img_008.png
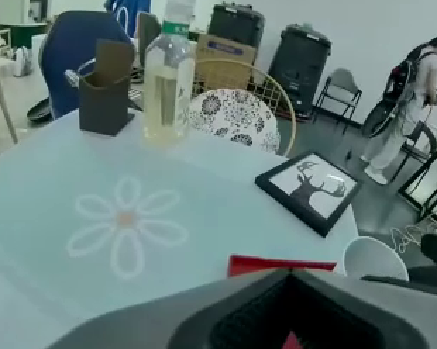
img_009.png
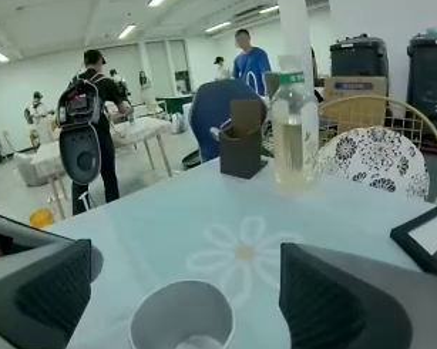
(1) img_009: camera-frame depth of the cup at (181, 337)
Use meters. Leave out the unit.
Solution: 0.179
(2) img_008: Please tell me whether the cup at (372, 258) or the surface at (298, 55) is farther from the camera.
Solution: surface at (298, 55)
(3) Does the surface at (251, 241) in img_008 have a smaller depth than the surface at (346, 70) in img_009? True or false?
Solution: true
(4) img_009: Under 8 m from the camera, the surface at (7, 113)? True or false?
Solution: true
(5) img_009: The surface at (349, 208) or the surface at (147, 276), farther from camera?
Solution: surface at (349, 208)
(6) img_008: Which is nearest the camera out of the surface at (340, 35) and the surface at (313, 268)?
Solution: surface at (313, 268)
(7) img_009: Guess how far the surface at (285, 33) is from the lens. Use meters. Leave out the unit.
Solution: 2.079
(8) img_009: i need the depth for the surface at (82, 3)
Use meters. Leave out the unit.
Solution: 2.521
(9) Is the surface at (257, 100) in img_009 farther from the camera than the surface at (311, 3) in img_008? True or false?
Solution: false
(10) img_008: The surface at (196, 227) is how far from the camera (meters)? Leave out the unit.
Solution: 0.282
